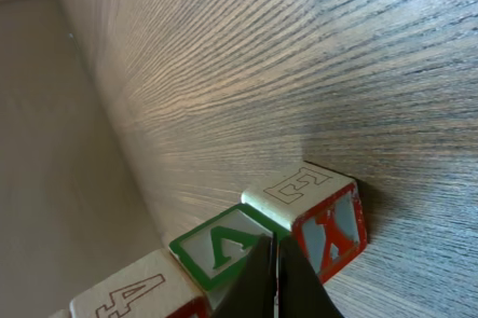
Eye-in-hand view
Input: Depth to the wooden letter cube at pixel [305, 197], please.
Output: 0.115 meters
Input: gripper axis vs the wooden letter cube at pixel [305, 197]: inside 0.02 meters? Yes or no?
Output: yes
